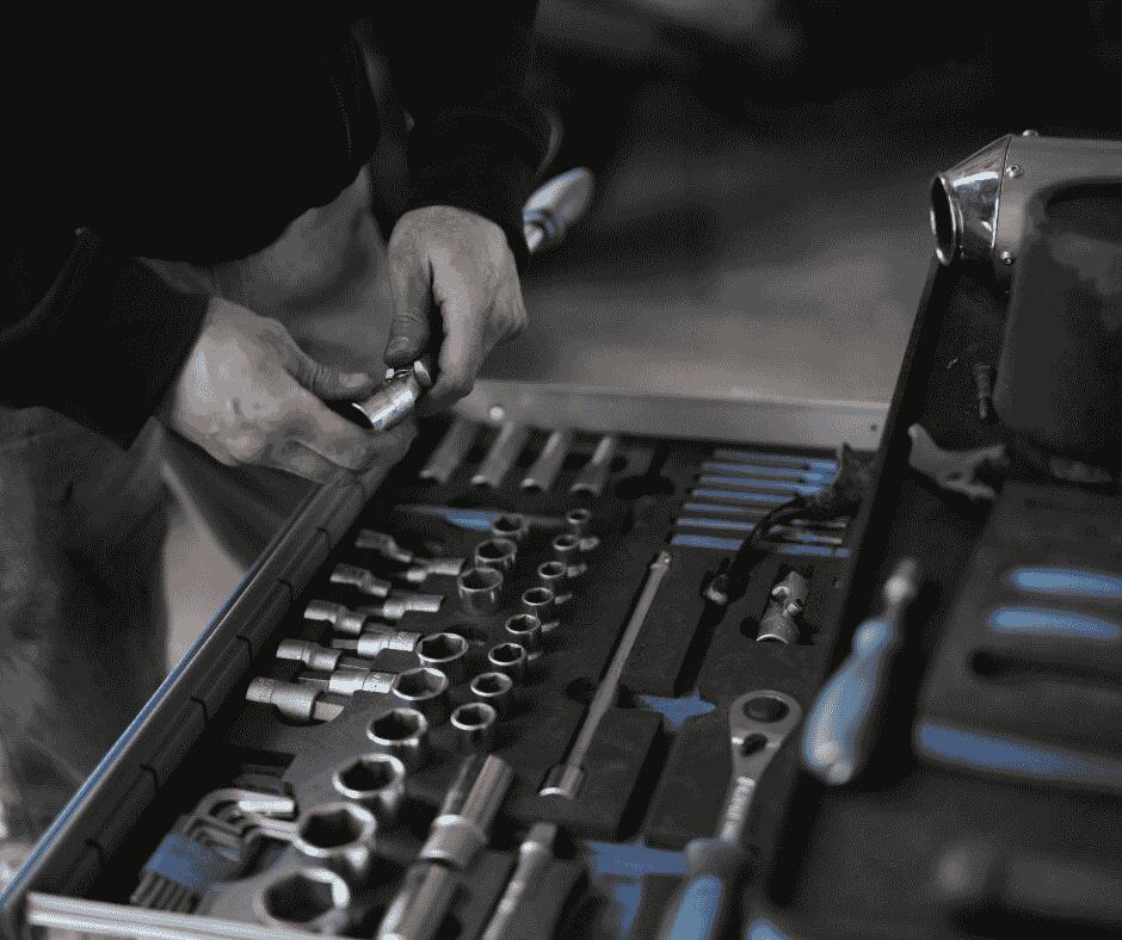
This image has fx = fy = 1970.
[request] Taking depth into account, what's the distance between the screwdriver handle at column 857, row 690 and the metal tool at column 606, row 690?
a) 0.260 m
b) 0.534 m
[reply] a)
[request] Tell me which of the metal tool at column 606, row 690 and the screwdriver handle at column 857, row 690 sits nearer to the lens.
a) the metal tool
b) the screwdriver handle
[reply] b)
